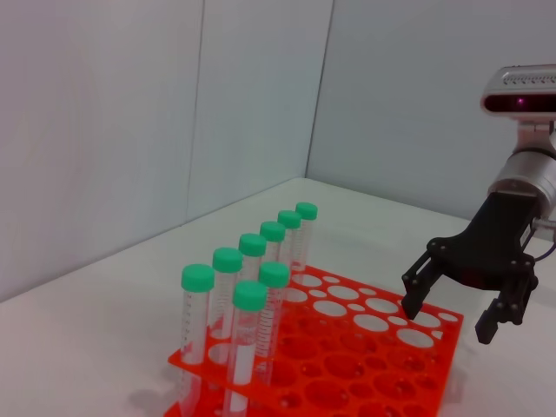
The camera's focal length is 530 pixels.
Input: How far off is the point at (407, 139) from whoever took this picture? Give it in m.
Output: 0.913 m.
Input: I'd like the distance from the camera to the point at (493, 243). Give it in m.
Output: 0.448 m.
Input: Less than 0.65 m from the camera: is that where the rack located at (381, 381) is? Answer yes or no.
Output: Yes.
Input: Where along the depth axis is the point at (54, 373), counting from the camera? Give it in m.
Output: 0.395 m.
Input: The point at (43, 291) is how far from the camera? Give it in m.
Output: 0.499 m.
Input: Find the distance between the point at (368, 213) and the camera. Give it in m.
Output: 0.858 m.
